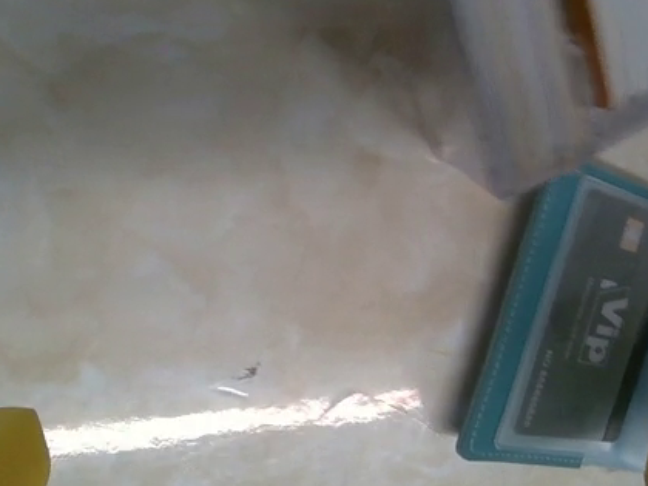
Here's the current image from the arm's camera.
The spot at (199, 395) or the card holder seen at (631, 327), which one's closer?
The nearer one is the spot at (199, 395).
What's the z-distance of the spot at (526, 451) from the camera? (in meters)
Depth: 0.207 meters.
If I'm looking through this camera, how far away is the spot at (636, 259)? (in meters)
Roughly 0.208 meters from the viewpoint.
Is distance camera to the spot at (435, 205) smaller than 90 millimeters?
No.
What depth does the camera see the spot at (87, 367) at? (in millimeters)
170 millimeters, roughly.
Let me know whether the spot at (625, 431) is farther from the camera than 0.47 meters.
No.
